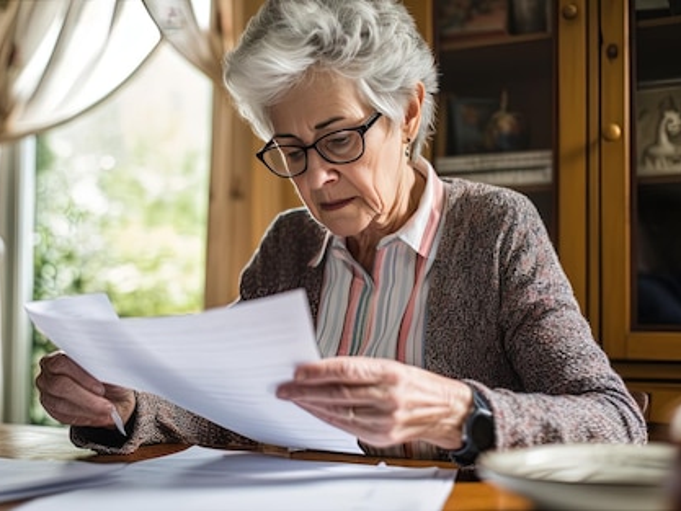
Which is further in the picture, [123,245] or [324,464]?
[123,245]

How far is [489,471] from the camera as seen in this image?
2.60 ft

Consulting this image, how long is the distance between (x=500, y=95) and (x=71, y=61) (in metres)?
1.42

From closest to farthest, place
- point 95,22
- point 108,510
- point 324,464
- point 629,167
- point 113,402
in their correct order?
1. point 108,510
2. point 324,464
3. point 113,402
4. point 629,167
5. point 95,22

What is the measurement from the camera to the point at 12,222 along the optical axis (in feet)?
11.2

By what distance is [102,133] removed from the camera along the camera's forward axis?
3.40 m

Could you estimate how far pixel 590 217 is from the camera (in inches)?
89.7

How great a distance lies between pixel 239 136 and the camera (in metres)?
2.75

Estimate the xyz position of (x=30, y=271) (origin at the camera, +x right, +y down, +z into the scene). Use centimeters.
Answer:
(-105, 6, 344)

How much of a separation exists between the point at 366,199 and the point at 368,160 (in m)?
0.06

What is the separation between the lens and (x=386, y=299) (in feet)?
5.00

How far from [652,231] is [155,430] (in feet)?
4.48

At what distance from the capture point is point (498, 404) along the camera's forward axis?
1.00 meters

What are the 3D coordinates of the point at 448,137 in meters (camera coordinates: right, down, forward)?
(0.26, -0.28, 2.49)

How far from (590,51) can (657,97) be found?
176 millimetres

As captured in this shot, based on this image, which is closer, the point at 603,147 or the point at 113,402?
the point at 113,402

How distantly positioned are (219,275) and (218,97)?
491 mm

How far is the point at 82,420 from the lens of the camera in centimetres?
122

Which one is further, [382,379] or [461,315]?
[461,315]

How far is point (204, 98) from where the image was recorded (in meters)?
3.28

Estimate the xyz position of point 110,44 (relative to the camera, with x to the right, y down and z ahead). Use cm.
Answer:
(-69, -64, 307)

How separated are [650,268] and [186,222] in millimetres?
1585

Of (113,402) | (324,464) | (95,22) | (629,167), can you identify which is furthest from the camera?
(95,22)
